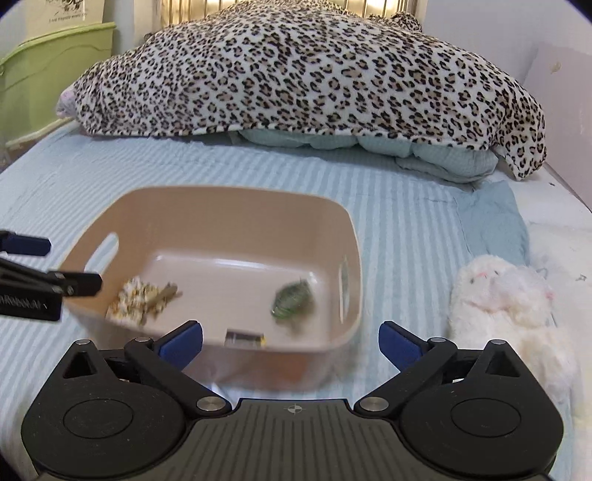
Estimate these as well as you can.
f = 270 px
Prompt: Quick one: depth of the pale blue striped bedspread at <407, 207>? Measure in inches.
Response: 20.2 inches

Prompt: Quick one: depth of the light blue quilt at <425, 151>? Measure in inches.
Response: 23.0 inches

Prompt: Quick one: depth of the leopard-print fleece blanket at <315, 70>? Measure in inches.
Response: 19.2 inches

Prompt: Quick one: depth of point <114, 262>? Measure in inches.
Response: 12.1 inches

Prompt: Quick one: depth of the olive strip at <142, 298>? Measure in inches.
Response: 12.3 inches

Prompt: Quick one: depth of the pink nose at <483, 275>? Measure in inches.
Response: 11.5 inches

